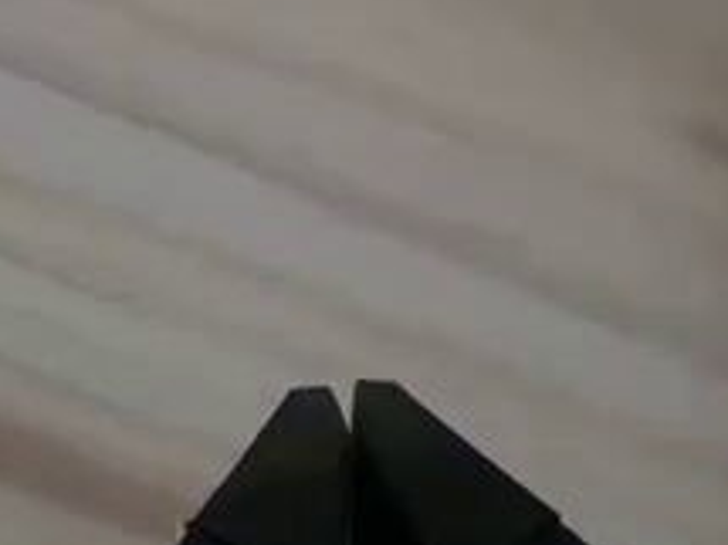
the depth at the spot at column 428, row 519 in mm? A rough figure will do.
76
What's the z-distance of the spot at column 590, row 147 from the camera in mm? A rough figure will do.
253
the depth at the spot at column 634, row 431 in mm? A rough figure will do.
286
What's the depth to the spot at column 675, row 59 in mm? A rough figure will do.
239
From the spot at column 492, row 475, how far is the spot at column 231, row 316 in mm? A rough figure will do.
220
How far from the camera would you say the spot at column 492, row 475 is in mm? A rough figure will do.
86
